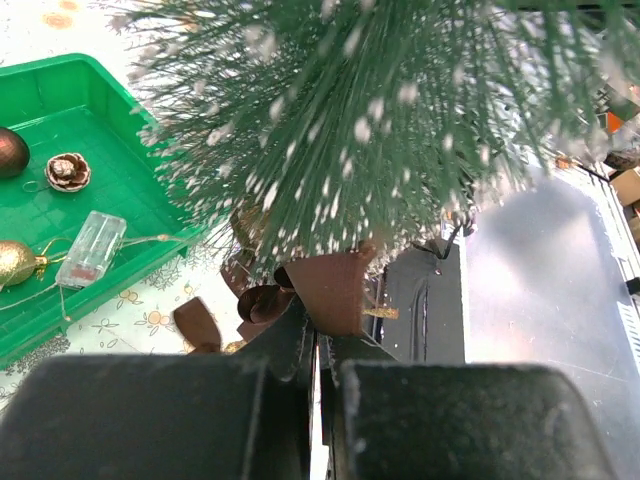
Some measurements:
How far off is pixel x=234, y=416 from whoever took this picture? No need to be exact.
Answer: It's 3 centimeters away.
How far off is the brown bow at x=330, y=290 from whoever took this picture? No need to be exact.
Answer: It's 9 centimeters away.
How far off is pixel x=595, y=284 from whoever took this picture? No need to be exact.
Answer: It's 69 centimeters away.
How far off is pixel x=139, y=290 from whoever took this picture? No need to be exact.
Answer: It's 38 centimeters away.
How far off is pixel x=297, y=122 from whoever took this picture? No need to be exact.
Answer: It's 7 centimeters away.
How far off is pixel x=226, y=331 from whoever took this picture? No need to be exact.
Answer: It's 39 centimeters away.
